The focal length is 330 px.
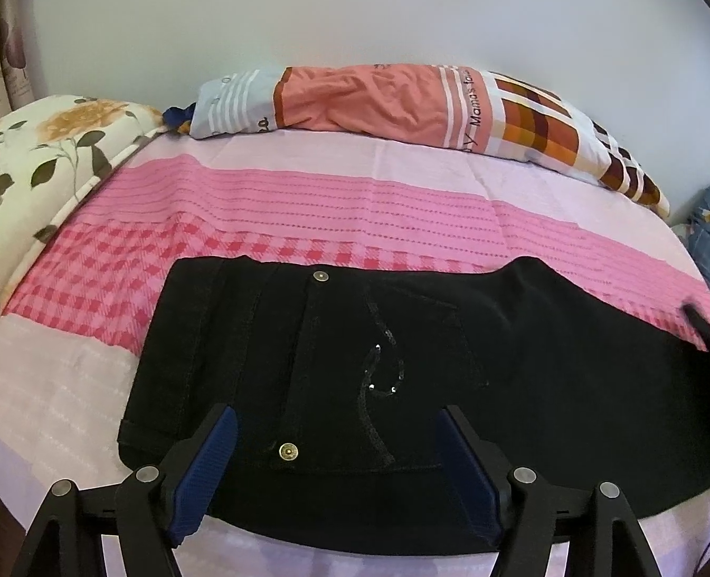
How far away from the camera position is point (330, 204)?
351mm

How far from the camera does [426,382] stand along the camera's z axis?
0.192 meters

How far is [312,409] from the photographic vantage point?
0.170 metres

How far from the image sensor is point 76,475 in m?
0.131

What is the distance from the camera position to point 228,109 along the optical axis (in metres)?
0.449

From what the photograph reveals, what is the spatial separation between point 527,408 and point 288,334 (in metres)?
0.168

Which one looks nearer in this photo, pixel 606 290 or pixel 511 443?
pixel 511 443

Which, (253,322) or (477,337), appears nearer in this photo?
(253,322)

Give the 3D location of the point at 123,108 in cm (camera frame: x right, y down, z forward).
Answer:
(-39.5, -33.5, 40.0)

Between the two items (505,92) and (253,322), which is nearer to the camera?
(253,322)

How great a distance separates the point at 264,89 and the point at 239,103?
1.86 inches

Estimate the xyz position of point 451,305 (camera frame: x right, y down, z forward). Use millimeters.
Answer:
(69, 11, 224)

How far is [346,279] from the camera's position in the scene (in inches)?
8.56

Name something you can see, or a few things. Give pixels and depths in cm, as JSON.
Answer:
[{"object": "patchwork pillow", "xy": [385, 102], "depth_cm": 46.3}, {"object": "pink bed sheet", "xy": [333, 202], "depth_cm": 35.3}]

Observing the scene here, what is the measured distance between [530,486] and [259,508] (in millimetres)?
133

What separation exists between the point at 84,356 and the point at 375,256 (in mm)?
273

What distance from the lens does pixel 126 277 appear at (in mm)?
251

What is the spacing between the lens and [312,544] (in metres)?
0.126
